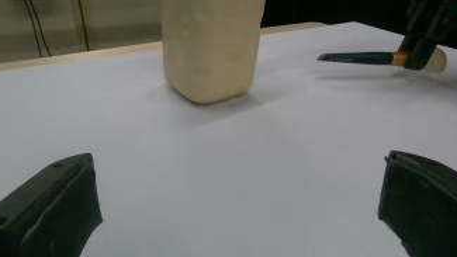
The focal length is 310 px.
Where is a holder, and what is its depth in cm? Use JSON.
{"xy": [213, 40], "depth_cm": 27.2}
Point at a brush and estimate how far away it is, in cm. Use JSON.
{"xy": [374, 58], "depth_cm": 37.6}
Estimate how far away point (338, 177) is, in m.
0.23
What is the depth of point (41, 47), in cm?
129.4
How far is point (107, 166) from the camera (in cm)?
22.9
